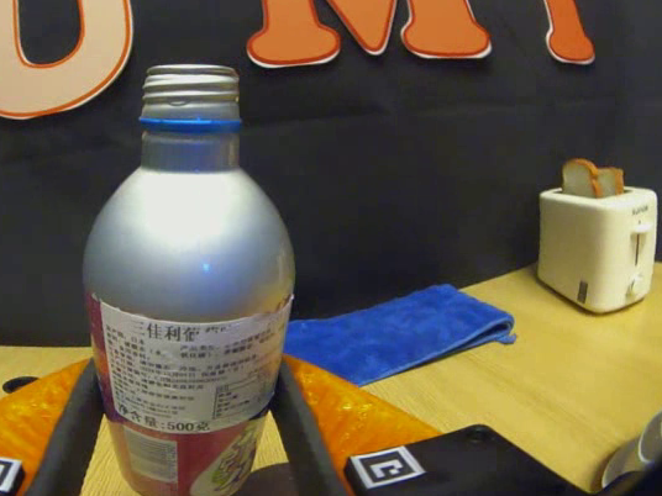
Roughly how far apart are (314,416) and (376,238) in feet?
1.400

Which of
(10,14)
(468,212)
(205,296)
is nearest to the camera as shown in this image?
(205,296)

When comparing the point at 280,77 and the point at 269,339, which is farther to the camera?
the point at 280,77

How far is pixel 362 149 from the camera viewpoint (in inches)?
19.00

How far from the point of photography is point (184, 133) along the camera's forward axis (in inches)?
3.21

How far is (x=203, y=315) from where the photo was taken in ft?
0.274

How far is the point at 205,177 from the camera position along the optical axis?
8.8 centimetres

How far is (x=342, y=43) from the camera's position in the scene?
1.419ft

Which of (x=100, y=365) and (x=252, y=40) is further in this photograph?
(x=252, y=40)

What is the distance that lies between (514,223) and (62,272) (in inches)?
25.64

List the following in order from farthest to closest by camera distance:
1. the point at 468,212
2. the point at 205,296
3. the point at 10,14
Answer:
the point at 468,212
the point at 10,14
the point at 205,296

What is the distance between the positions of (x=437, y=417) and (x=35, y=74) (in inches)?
22.72

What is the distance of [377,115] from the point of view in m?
0.478

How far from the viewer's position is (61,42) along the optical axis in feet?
1.051

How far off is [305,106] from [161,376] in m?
0.420

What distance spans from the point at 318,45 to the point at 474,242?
0.386m

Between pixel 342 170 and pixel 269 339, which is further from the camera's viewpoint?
pixel 342 170

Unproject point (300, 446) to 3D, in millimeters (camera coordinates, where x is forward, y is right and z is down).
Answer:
(97, -3, 62)

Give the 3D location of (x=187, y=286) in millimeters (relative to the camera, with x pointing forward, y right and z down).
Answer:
(81, -30, 10)

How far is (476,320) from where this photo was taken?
0.437 meters

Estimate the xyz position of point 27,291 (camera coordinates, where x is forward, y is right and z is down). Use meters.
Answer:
(0.384, -0.366, 0.078)

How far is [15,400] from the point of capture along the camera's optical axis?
0.080 metres

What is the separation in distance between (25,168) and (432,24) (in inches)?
23.04
